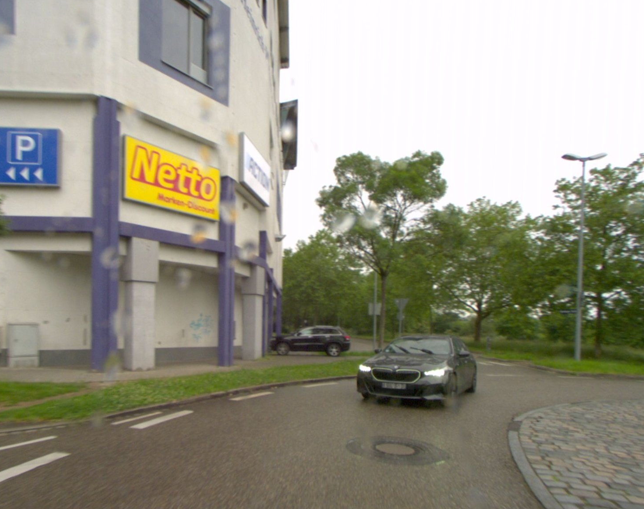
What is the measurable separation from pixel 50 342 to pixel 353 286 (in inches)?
1861

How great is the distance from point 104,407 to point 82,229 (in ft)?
19.0

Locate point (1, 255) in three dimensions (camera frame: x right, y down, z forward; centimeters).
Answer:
(-907, -10, 990)

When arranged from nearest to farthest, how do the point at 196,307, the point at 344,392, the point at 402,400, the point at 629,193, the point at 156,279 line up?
the point at 402,400 → the point at 344,392 → the point at 156,279 → the point at 196,307 → the point at 629,193

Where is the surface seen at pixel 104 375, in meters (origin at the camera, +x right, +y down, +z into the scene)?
(-6.18, 3.32, 10.07)

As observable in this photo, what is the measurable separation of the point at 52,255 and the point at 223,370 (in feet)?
21.8

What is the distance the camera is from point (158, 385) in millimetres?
8502

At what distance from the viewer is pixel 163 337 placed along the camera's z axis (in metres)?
14.2

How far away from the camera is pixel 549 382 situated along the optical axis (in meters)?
15.0

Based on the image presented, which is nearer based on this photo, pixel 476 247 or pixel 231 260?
pixel 231 260

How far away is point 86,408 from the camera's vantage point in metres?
6.33

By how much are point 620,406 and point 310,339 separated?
14.8 m

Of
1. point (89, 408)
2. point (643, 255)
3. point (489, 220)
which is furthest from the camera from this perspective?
point (489, 220)

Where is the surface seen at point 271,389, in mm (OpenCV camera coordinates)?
(-1385, 3501, 10093)

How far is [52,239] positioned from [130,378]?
4514mm

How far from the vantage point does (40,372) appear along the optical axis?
9435 millimetres

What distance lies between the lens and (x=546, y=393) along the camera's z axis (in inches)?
473

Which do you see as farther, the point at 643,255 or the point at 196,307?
the point at 643,255

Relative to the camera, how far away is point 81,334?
454 inches

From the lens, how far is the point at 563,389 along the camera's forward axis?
13.3 m

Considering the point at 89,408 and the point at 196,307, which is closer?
the point at 89,408

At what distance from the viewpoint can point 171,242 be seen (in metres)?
12.4

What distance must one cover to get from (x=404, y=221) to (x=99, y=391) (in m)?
13.4
